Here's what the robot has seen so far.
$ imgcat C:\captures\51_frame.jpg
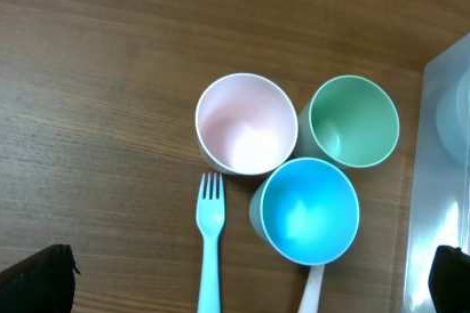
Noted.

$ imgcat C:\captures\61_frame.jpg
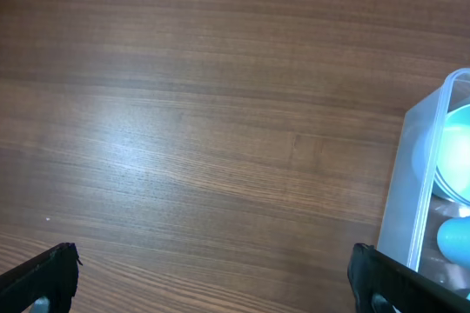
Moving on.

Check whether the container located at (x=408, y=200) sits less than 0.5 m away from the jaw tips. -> yep
